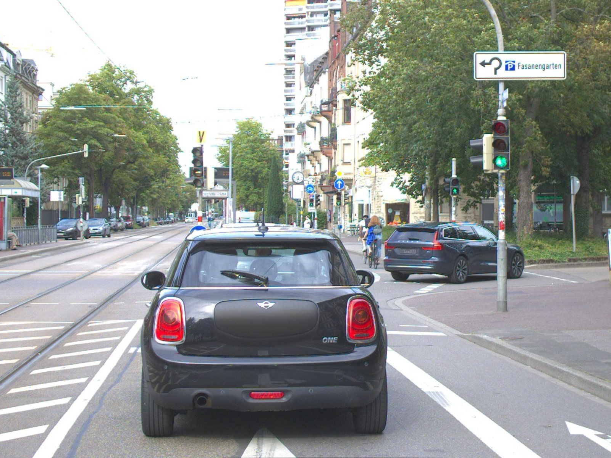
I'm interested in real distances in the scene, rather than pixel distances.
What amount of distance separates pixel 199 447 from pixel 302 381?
99 centimetres

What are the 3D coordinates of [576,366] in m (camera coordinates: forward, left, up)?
(13.12, -2.72, -1.38)

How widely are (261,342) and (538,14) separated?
36299 millimetres

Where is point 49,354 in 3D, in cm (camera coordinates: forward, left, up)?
(1489, 291, -142)

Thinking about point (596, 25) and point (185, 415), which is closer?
point (185, 415)

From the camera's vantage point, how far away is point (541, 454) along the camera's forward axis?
28.3ft

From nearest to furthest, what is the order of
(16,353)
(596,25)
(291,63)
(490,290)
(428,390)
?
1. (428,390)
2. (16,353)
3. (490,290)
4. (596,25)
5. (291,63)

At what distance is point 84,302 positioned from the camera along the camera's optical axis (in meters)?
23.3

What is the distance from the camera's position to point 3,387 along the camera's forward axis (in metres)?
12.0

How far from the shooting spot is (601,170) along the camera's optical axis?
161 ft

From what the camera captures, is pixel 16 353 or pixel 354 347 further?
pixel 16 353

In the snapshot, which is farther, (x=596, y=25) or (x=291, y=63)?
(x=291, y=63)

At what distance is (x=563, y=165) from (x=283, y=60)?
15858 mm

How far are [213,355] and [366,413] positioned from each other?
105 cm

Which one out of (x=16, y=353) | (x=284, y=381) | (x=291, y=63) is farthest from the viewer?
(x=291, y=63)

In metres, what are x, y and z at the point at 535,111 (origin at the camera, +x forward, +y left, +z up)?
(40.78, -7.21, 3.66)

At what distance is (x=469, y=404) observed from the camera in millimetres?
10836

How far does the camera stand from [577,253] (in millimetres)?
41525

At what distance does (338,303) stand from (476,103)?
33775 mm

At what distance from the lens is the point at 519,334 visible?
17.1 m

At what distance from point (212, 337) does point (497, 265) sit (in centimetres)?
2412

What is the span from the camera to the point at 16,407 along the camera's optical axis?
10708 millimetres

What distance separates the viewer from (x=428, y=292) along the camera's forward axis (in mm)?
28346
